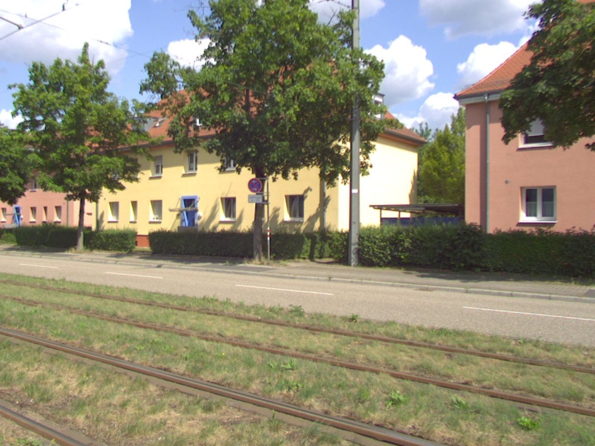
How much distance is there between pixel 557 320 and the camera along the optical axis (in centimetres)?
1055

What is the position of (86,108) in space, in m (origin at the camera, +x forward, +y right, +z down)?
(27.85, -11.51, -6.07)

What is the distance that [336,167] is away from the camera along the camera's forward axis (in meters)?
22.3

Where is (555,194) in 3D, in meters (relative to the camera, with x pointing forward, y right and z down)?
(22.18, 9.59, -1.07)

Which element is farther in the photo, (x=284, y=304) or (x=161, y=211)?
(x=161, y=211)

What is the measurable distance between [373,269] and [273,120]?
6702mm

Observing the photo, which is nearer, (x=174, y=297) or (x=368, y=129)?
(x=174, y=297)

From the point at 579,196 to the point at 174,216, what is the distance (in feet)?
69.6

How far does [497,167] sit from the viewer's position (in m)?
22.9

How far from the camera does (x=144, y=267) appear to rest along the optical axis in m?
23.2

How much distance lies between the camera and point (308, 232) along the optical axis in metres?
27.5

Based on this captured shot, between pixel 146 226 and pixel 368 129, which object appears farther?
pixel 146 226

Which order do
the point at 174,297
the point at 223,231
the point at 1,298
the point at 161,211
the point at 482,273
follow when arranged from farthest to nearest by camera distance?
the point at 161,211 → the point at 223,231 → the point at 482,273 → the point at 174,297 → the point at 1,298

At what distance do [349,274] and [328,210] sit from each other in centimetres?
735

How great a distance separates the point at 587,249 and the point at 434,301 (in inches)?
266

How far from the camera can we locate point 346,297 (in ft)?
44.4

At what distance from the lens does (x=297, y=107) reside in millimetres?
19970

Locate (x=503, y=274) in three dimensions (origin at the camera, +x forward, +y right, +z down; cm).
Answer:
(1902, 660, 162)

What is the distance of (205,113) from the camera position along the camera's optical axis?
67.9 ft

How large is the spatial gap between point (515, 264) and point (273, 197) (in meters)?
13.2

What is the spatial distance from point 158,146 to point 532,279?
19.9m

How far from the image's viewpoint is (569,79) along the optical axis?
1571 cm

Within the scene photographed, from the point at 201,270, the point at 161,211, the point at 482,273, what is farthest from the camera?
the point at 161,211
